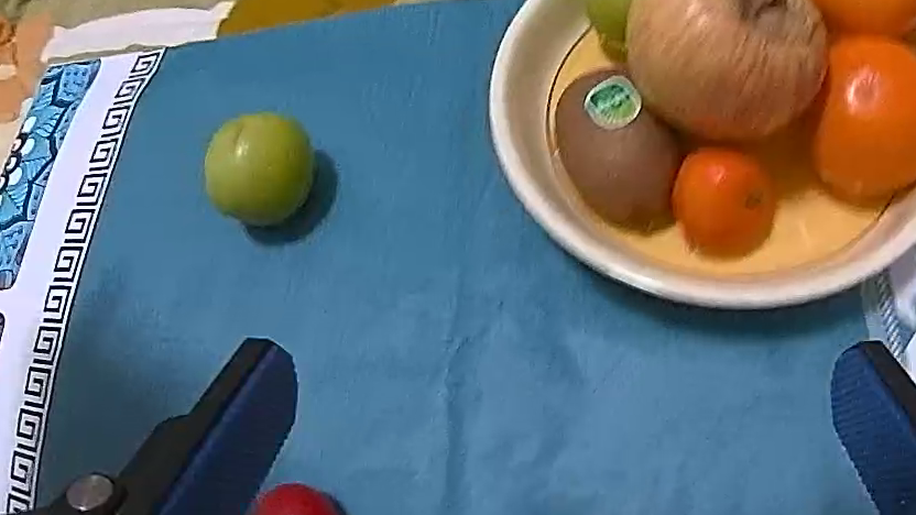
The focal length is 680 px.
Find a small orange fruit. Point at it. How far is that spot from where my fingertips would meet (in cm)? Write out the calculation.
Where the fingertips would meet: at (563, 352), depth ~ 12.9 cm
Small orange fruit: at (724, 198), depth ~ 23.5 cm
Forward = object depth - fingertip depth = 23.5 - 12.9 = 10.6 cm
Right of the fingertips ~ 5.8 cm
Down from the fingertips ~ -2.5 cm
Straight-line distance = sqrt(forward**2 + right**2 + down**2) = sqrt(10.6**2 + 5.8**2 + (-2.5)**2) = 12.3 cm
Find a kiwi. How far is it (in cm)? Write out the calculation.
Pixel: (621, 159)
Edges: (565, 89), (669, 216)
Size in pixels = sqrt((669 - 565)**2 + (216 - 89)**2) = 164 px
Actual size ~ 6.4 cm
Depth = focal length * actual size / size in pixels = 680 * 6.4 / 164 = 26.5 cm
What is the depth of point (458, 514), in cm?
22.3
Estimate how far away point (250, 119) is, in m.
0.279
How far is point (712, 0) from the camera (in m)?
0.212
